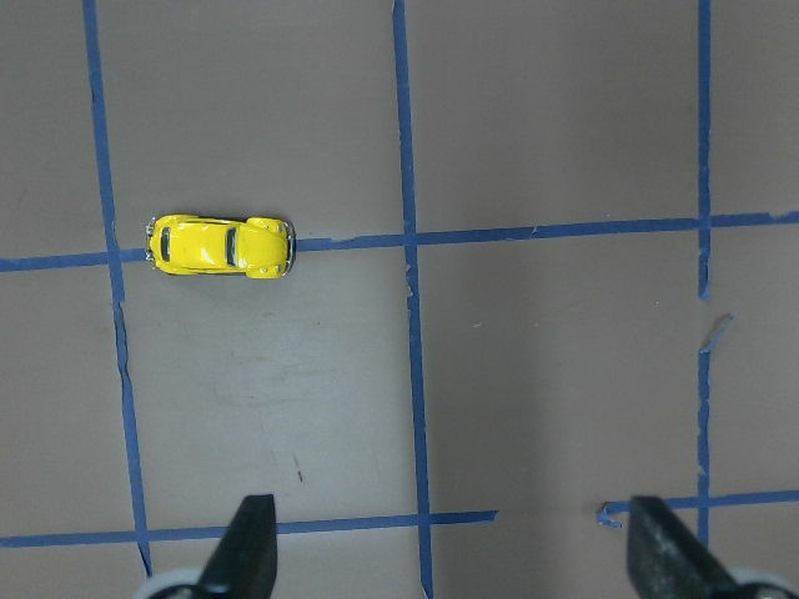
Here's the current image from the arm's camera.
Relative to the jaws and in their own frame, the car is 15.2 centimetres to the left, 6.8 centimetres up and 28.6 centimetres forward.
